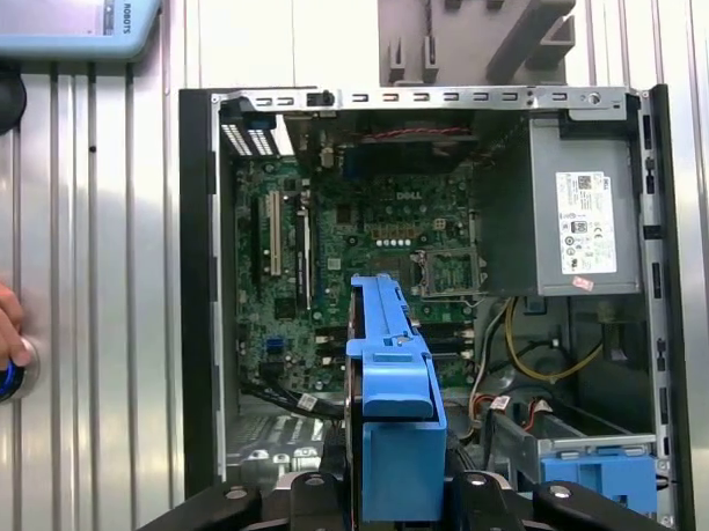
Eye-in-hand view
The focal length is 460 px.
(1) Now find how far the latch at (598,477) is from the spot at pixel (494,439). No need to be exact. Reply in plain English.
Solution: Straight-line distance, the spot at pixel (494,439) to the latch at (598,477): 11 cm.
(2) If I'm looking through this camera, how far away is the latch at (598,477)? No need to be exact. Use a full sentence.
Solution: The estimated depth of the latch at (598,477) from the camera is 32 cm.
(3) The spot at pixel (408,105) from the spot at pixel (433,15), distance? No need to be exact. Use a full sentence.
Solution: The vector from the spot at pixel (408,105) to the spot at pixel (433,15) has a length of 25 cm.
(4) How far is the spot at pixel (494,439) from where the picture was taken? No need to be exact. Use a full sentence.
Solution: The distance between the camera and the spot at pixel (494,439) comes out to 42 cm.
(5) Any idea how far the spot at pixel (15,471) is from the spot at pixel (130,225)? No need to be exact. Use a full sentence.
Solution: Measured point to point, the spot at pixel (15,471) and the spot at pixel (130,225) are 28 cm apart.
(6) Camera-to-spot at pixel (15,471) range? No need to be exact. Use a full sentence.
Solution: In this image, the depth of the spot at pixel (15,471) is roughly 47 cm.
(7) delta depth the spot at pixel (130,225) vs the spot at pixel (408,105)? No need to be exact. Use a full sentence.
Solution: The front-to-back separation from the spot at pixel (408,105) back to the spot at pixel (130,225) is 17 cm.
